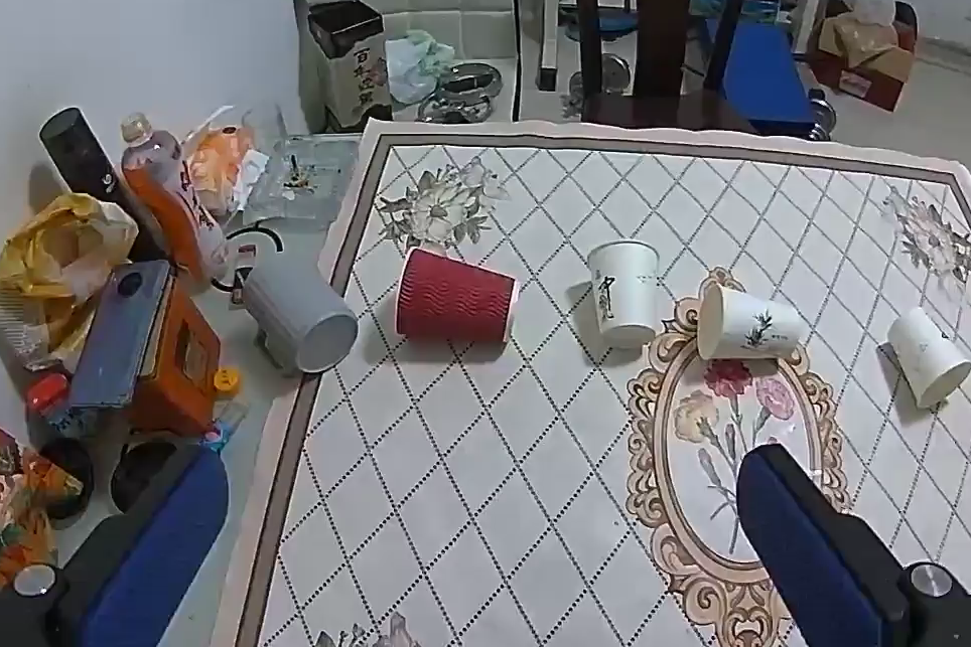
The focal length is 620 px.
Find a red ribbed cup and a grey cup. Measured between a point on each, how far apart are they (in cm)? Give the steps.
Red ribbed cup: pixel (455, 295), depth ≈ 55.9 cm
Grey cup: pixel (306, 315), depth ≈ 54.7 cm
Offset in the image plane ≈ 13.7 cm
Depth offset = 55.9 − 54.7 = 1.2 cm
Straight-line distance = √(offset in the image plane² + depth offset²) = √(13.7² + 1.2²) = 13.8 cm
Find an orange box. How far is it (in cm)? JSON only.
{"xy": [173, 360], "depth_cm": 50.8}
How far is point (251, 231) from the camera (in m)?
0.729
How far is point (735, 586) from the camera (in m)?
0.432
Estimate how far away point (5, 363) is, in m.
0.484
